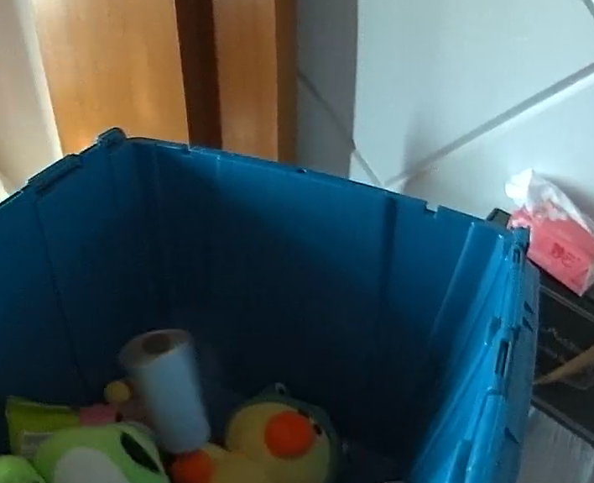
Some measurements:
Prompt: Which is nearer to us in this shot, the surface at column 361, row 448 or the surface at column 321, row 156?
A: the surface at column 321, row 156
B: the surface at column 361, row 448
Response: B

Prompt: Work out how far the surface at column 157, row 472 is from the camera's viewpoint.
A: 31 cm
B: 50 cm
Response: A

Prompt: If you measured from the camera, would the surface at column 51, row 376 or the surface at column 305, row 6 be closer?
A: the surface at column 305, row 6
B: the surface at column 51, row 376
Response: B

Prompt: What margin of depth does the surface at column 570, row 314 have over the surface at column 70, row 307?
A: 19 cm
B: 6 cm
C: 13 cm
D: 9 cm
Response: D

